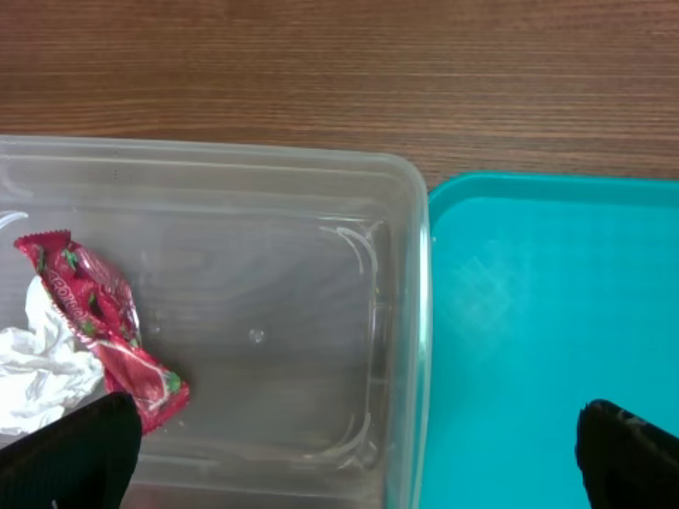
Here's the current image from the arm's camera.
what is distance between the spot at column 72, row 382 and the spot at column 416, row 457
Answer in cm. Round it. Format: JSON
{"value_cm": 20}

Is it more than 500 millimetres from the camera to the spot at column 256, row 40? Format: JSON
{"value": false}

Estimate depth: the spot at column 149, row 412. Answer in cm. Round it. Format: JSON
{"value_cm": 29}

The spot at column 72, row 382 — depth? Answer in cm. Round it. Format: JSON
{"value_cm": 27}

